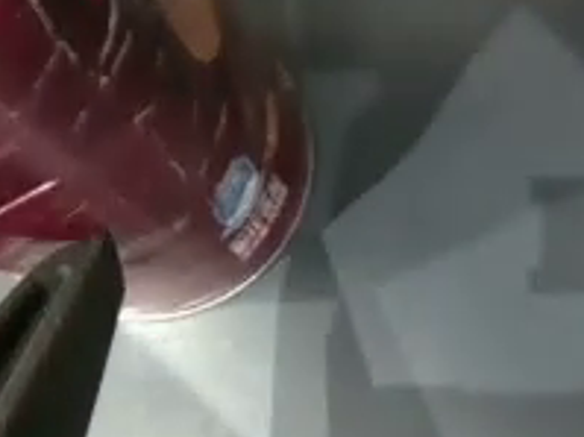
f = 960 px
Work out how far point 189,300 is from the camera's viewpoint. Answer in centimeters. Somewhere near 19.9 centimeters.
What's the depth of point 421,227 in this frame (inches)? Point 421,227 sits about 8.7 inches away.
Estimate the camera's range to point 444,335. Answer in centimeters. 21.1 centimeters from the camera.
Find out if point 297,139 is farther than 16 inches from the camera No.
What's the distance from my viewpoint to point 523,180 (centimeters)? Roughly 22.1 centimeters.
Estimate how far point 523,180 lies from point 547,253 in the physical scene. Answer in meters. Roughly 0.019 meters in a straight line.
